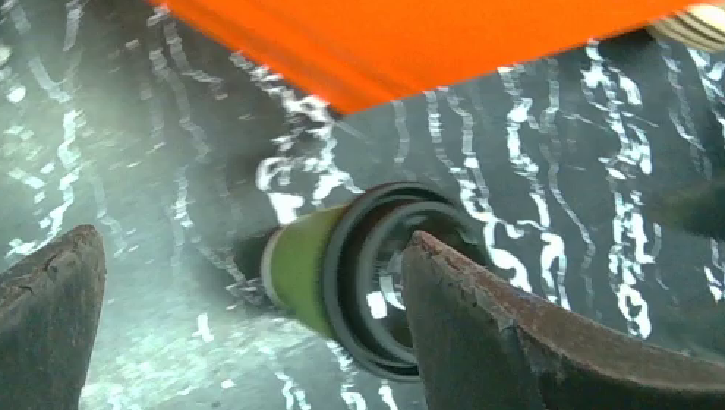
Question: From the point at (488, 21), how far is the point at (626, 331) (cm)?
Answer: 35.1 centimeters

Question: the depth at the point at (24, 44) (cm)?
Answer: 30.9 centimeters

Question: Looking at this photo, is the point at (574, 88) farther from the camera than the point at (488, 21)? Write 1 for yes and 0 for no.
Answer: 1

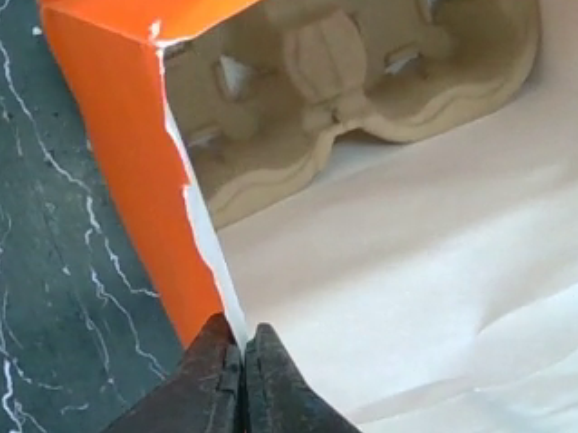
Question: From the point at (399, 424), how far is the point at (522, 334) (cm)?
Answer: 4.9 centimeters

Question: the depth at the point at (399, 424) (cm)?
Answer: 21.0 centimeters

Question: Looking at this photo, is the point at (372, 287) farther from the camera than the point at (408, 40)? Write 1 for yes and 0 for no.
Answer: 0

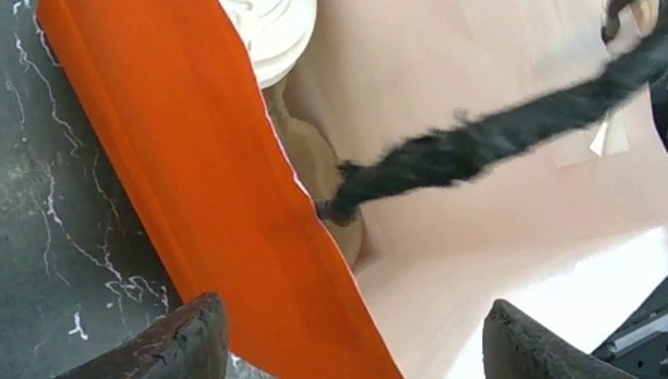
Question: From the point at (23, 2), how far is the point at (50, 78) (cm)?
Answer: 4.4 centimeters

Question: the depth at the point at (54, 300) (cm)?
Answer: 35.6 centimeters

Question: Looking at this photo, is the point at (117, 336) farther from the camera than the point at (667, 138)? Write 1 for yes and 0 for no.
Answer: 0

